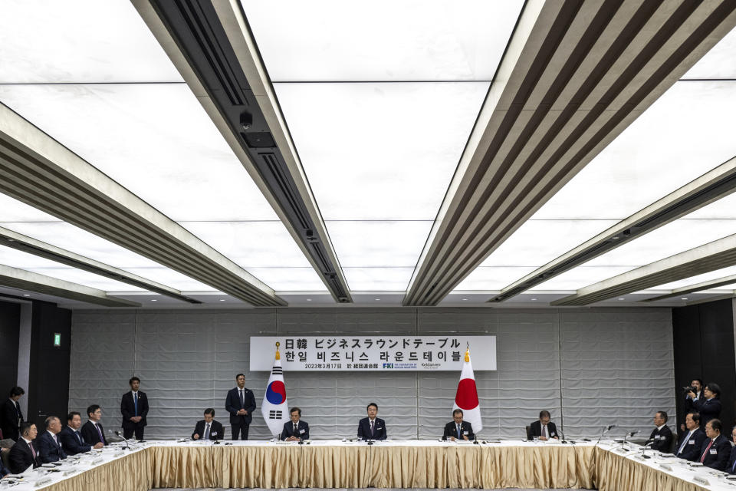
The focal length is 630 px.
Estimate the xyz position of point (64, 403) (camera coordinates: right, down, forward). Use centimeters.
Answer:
(-569, 296, 1171)

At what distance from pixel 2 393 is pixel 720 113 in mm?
10688

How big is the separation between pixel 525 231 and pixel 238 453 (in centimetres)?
514

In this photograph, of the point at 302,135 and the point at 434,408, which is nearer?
the point at 302,135

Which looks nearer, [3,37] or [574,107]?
[3,37]

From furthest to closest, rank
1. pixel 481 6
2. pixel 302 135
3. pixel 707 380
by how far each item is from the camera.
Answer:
pixel 707 380 > pixel 302 135 > pixel 481 6

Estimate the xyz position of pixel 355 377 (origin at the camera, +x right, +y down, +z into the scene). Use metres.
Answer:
(-0.24, 2.51, 11.88)

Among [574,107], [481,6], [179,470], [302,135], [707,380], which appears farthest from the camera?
[707,380]

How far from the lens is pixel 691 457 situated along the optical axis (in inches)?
285

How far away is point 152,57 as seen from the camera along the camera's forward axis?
2361 millimetres

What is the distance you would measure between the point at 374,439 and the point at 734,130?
22.5ft

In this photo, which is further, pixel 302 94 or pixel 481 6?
pixel 302 94

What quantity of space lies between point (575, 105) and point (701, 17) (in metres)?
0.73

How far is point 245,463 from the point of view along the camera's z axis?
330 inches

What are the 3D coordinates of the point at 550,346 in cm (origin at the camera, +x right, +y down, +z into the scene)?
(347, 191, 1188)

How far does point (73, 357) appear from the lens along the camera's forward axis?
1205 cm

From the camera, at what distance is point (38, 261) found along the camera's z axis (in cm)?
730

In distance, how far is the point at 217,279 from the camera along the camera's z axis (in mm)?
7973

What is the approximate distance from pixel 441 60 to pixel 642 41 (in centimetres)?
71

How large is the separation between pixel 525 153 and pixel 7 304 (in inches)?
385

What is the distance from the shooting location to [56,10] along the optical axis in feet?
6.65

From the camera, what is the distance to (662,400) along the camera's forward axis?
38.2 ft

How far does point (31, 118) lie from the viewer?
3047 millimetres
